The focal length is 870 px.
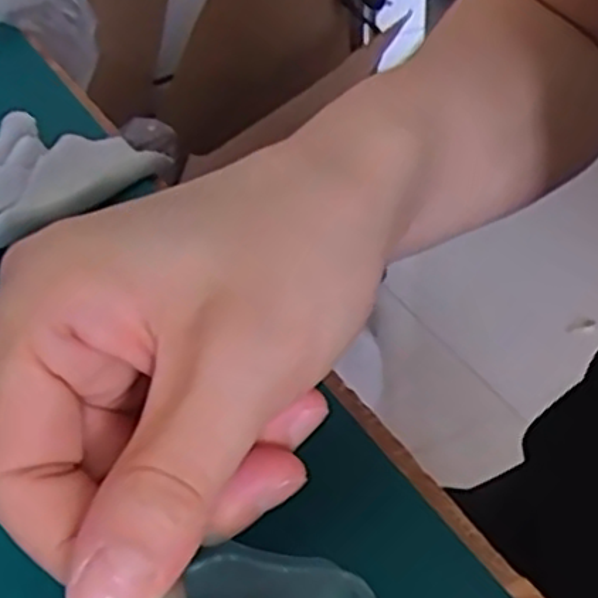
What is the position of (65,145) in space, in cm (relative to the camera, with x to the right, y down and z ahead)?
(-9.0, -5.9, 33.4)

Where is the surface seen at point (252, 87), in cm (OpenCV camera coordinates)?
(-6.2, -28.4, 117.4)

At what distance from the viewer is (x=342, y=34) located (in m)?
1.253

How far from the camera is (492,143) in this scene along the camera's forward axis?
26.9 centimetres

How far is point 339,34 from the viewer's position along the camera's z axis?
125.0 centimetres

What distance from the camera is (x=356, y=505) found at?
18.6cm

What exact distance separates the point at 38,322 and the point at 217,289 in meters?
0.035

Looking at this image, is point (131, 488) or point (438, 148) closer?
point (131, 488)

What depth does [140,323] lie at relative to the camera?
17.0 cm

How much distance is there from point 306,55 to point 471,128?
1.009 metres

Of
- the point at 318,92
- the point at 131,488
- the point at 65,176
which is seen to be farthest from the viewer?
the point at 318,92

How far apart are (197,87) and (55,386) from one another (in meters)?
0.989

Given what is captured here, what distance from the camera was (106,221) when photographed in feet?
0.600

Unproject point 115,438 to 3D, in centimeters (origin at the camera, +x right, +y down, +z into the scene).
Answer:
(-3.9, 3.0, 18.3)

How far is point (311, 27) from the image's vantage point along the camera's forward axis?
3.999 ft

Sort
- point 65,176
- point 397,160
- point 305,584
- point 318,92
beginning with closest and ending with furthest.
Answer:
point 305,584 → point 397,160 → point 65,176 → point 318,92

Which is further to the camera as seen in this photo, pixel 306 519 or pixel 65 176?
pixel 65 176

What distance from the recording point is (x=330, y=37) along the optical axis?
1.243m

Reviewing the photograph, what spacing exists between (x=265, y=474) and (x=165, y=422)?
0.028 meters

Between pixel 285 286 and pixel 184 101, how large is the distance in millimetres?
968

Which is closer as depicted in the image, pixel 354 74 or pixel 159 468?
pixel 159 468

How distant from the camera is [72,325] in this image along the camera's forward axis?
0.544ft
